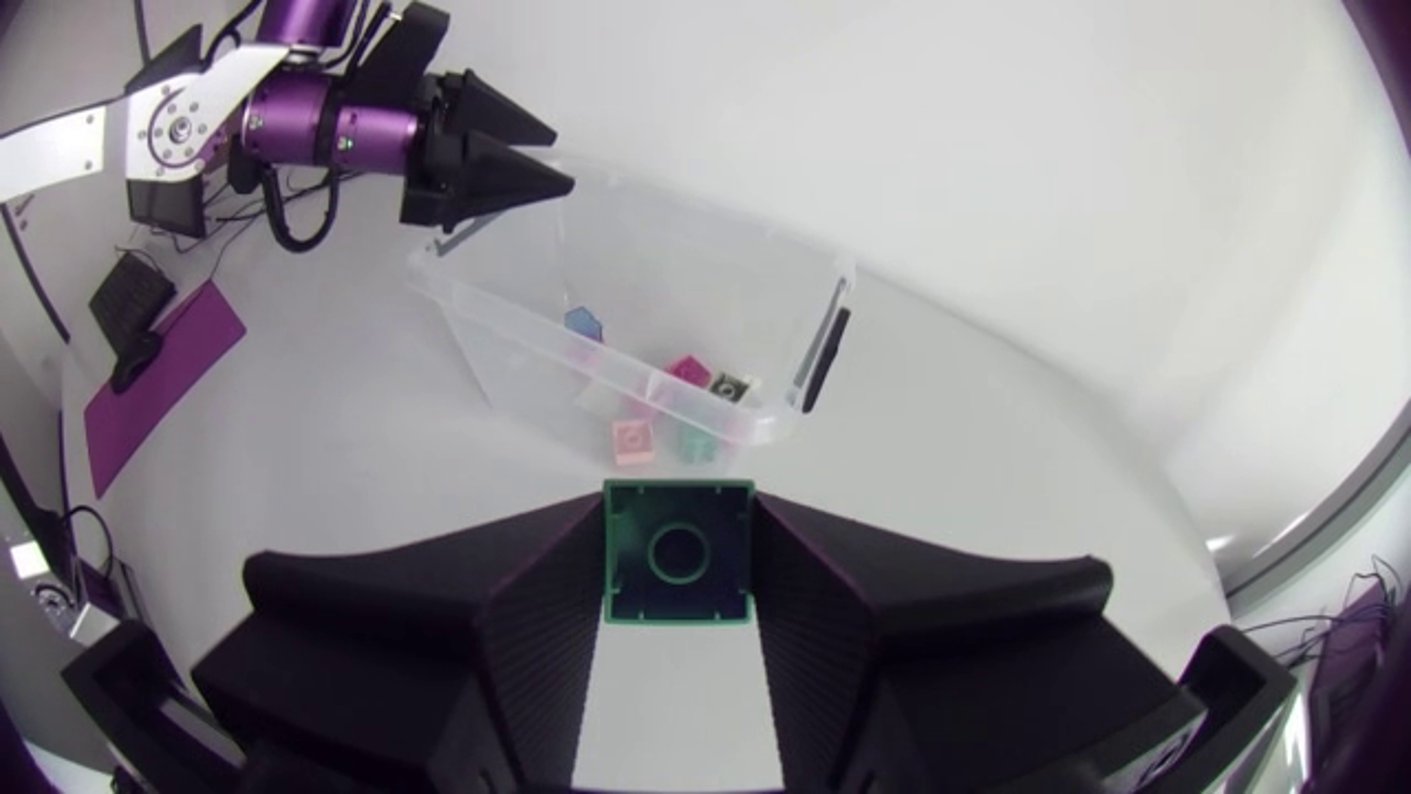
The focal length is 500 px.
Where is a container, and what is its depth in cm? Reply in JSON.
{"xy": [697, 283], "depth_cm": 42.7}
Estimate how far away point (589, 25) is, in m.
0.604
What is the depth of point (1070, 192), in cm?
42.5
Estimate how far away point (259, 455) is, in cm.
37.1
